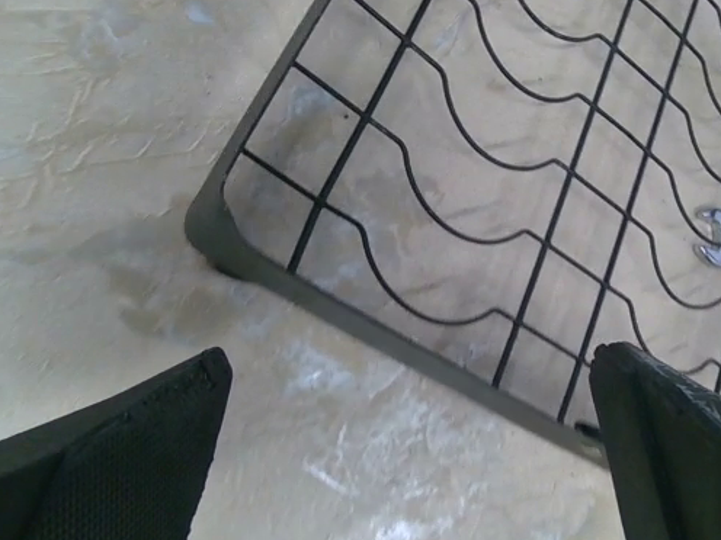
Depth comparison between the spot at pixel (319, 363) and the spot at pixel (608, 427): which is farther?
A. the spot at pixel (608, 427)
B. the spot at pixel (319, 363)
B

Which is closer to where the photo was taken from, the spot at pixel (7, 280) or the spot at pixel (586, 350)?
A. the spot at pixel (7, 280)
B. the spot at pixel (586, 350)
A

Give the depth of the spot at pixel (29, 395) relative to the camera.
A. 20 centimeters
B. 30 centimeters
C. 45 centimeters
A

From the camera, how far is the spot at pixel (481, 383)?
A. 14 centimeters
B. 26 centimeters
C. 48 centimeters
B

